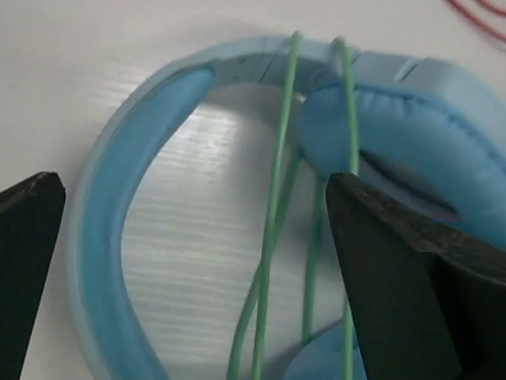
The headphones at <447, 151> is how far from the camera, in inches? Approximately 7.3 inches.
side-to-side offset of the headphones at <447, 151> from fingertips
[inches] Something like 3.7 inches right.
